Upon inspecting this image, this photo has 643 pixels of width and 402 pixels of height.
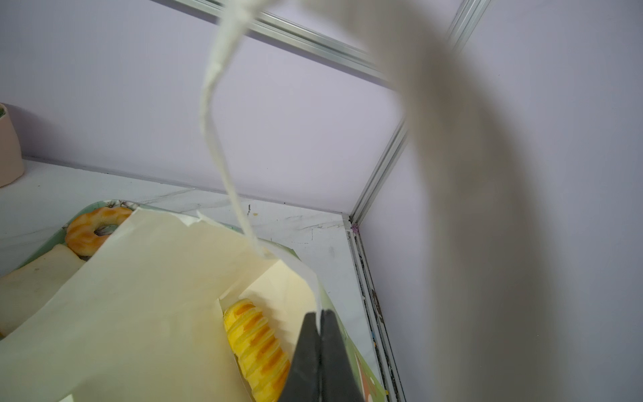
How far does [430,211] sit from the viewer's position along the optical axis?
18.04 inches

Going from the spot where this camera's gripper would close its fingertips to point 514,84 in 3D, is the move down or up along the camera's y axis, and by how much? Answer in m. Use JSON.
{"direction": "up", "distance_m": 0.207}

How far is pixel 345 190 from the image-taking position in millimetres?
675

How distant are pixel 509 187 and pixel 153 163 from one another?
2.382ft

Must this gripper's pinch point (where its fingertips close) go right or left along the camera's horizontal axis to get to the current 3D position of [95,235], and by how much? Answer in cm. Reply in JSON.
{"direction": "left", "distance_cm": 39.6}

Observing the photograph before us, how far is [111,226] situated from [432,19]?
0.718 m

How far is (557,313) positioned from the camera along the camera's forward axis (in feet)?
0.851

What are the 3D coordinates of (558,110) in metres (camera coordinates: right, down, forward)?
(0.305, -0.099, 0.284)

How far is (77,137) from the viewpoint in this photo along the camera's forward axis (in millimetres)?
502

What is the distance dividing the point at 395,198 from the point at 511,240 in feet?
0.895

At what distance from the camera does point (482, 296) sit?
33.8 centimetres

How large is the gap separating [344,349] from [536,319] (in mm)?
343

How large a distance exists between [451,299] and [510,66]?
364 mm

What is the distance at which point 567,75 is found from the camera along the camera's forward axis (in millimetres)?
280

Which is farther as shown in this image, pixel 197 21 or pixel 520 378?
pixel 197 21

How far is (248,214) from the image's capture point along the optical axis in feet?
1.911

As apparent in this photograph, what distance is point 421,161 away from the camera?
0.496 metres

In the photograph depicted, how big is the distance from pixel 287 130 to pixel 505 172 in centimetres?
42.5

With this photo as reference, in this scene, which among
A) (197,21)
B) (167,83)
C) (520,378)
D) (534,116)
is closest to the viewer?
(520,378)

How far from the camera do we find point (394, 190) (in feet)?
1.905

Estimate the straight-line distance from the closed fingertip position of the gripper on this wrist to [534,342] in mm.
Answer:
342

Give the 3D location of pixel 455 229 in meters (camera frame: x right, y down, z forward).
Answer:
(0.242, 0.057, 0.394)

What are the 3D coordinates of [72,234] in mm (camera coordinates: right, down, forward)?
(-421, 64, 386)

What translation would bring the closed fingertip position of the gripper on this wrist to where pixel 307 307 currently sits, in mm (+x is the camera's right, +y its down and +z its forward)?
(-5, 11, 37)

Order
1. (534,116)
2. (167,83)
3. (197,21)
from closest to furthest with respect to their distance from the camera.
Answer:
1. (534,116)
2. (197,21)
3. (167,83)

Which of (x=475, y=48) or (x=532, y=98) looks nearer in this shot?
(x=532, y=98)
